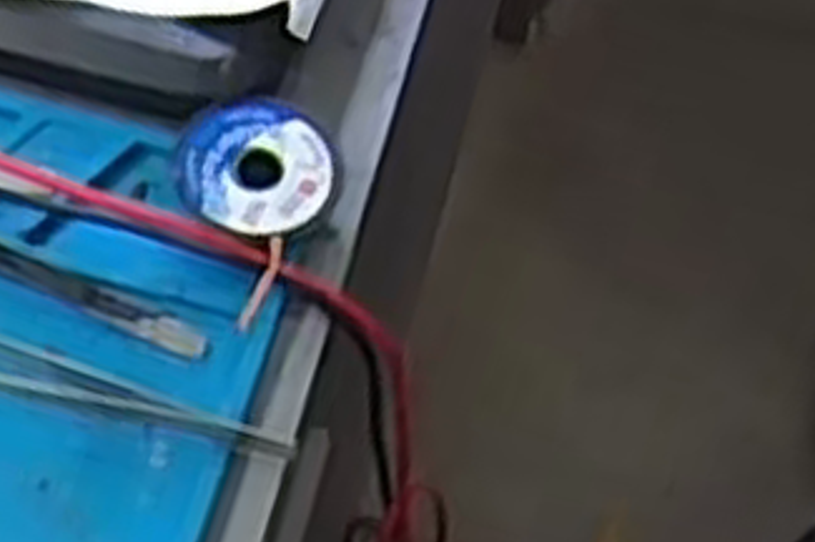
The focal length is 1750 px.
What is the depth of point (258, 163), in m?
0.471
